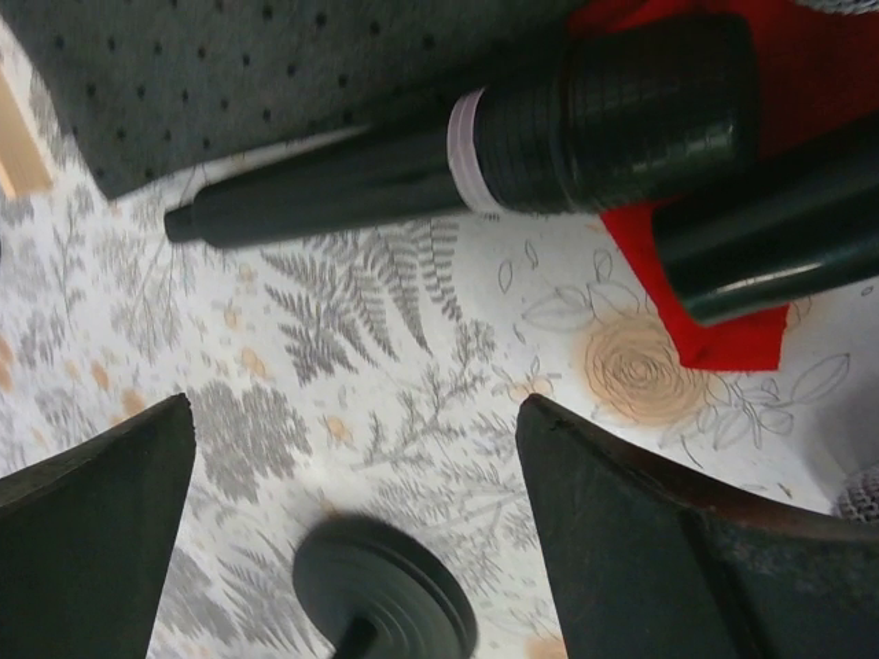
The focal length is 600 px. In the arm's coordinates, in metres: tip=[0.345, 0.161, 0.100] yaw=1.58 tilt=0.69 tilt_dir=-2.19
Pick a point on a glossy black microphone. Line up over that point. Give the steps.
Glossy black microphone: pixel (609, 129)
Going straight down, the gripper lands at: (502, 282)
Gap right in the image ≈ 0.038 m
Gap up in the image ≈ 0.064 m
Image right, in the arm's axes = (cos(yaw), sin(yaw)) = (cos(1.58), sin(1.58)) = (-0.009, 1.000)
Image up, in the arm's axes = (-sin(yaw), cos(yaw)) = (-1.000, -0.009)
Move = gap right × image right + gap up × image up = 0.038 × (-0.009, 1.000) + 0.064 × (-1.000, -0.009) = (-0.064, 0.037) m
Goal = tip + move = (0.345, 0.161) + (-0.064, 0.037) = (0.281, 0.198) m
Distance to move = √((-0.064)² + 0.037²) = 0.074 m
Lined up to begin with (within 0.02 m)? 0.074 ≥ 0.02, so no
